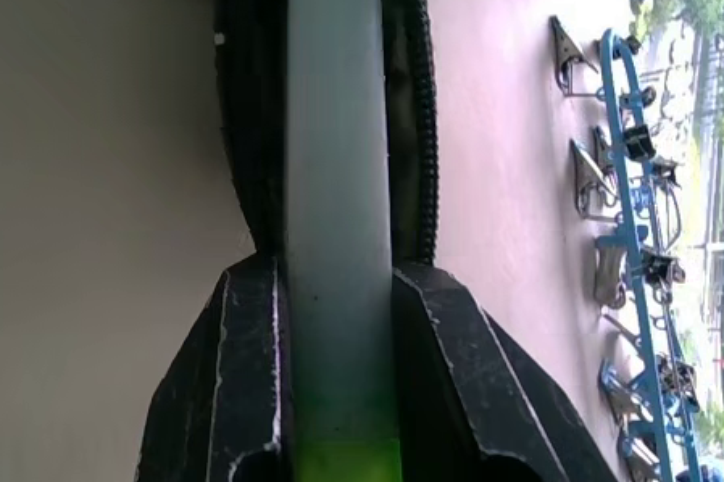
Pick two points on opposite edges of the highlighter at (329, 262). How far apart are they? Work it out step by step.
True size ≈ 1.4 cm
Edges: (288, 266), (389, 258)
Size in pixels = sqrt((389 - 288)^2 + (266 - 258)^2) = 101 px
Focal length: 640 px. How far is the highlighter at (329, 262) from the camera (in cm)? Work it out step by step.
Depth = focal length * true size / size in pixels = 640 * 1.4 / 101 = 8.9 cm
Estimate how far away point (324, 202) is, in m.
0.087
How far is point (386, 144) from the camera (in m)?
0.092
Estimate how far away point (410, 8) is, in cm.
9.9
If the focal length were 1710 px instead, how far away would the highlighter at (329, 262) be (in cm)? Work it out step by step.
Depth = focal length * true size / size in pixels = 1710 * 1.4 / 101 = 23.7 cm
